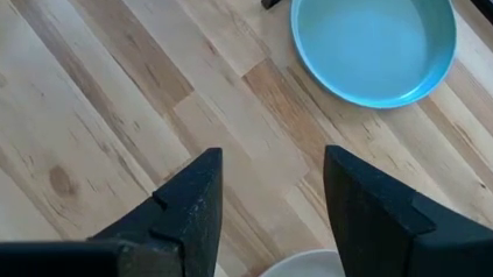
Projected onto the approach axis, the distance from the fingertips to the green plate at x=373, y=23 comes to 32.8 cm.
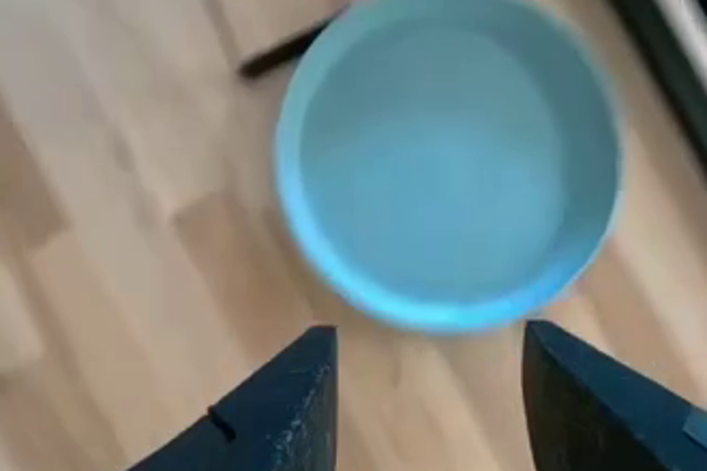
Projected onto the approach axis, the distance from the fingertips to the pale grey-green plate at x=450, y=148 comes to 28.4 cm.
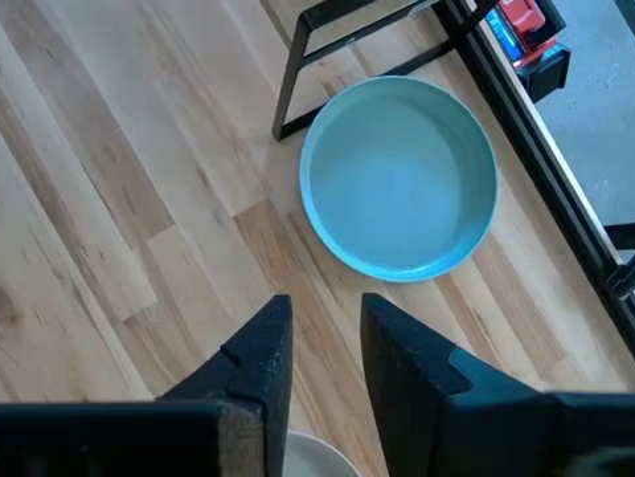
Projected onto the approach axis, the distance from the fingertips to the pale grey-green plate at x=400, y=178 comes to 30.1 cm.
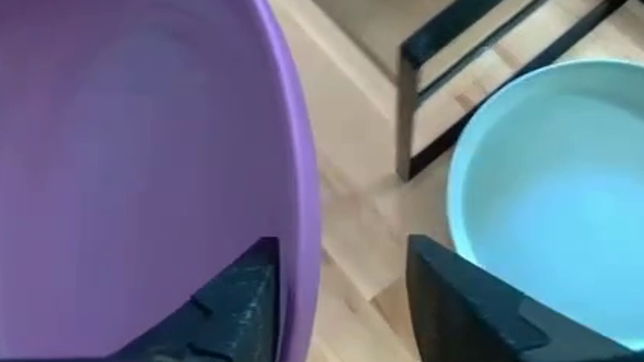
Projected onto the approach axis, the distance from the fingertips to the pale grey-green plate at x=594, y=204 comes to 18.7 cm.
